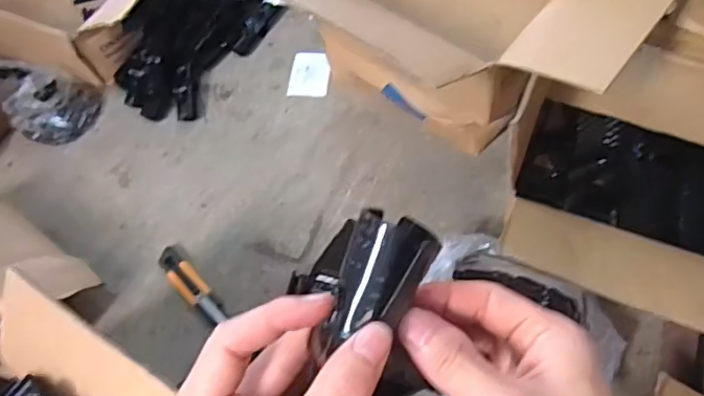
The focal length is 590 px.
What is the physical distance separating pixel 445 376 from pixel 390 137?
28.88 inches

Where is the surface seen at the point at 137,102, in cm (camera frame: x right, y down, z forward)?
(-35.9, -16.3, 104.4)

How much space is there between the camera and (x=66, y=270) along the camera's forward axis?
828 millimetres

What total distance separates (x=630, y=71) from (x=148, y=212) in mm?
751

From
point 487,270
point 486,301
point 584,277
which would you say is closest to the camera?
point 486,301

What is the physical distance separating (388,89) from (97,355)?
51.6 centimetres

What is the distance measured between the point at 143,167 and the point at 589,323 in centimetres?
71.4

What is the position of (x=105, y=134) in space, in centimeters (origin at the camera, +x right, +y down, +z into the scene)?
(-40.5, -10.7, 103.2)

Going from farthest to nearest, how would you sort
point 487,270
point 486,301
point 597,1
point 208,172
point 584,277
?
point 208,172, point 487,270, point 597,1, point 584,277, point 486,301

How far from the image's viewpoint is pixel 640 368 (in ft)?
2.425

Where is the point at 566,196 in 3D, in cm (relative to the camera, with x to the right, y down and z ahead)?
(28.9, -0.2, 76.9)

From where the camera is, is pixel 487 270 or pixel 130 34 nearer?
pixel 487 270

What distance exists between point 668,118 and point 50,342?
793 mm

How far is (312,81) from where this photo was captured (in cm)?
102.7

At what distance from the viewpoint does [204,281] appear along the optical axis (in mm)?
875

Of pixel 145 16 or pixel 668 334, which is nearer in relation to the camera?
pixel 668 334

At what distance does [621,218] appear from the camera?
0.772 m

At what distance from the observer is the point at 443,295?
280 millimetres

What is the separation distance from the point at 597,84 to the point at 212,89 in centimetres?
67.5

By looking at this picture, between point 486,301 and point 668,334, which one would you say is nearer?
point 486,301

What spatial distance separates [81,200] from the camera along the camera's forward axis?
0.973 meters

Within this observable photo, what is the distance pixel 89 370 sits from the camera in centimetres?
62.8

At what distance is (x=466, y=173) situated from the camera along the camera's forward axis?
90.8 cm
